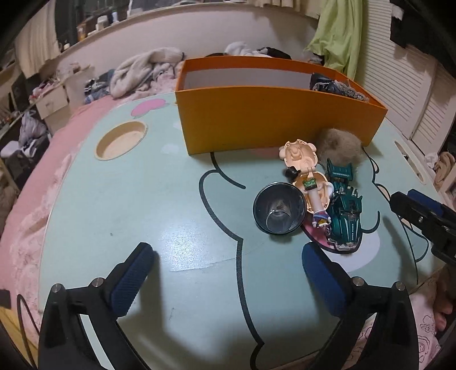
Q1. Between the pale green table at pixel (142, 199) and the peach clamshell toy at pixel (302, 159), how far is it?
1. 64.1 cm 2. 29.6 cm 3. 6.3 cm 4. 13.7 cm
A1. 4. 13.7 cm

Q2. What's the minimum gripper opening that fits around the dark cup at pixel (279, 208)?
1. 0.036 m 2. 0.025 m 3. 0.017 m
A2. 1. 0.036 m

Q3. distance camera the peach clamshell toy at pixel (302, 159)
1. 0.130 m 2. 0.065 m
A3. 1. 0.130 m

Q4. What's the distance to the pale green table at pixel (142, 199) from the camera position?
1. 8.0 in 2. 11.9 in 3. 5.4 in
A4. 3. 5.4 in

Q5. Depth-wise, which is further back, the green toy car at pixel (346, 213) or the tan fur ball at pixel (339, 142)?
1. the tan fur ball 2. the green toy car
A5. 1. the tan fur ball

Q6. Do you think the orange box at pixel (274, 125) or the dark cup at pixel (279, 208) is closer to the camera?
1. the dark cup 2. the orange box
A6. 1. the dark cup

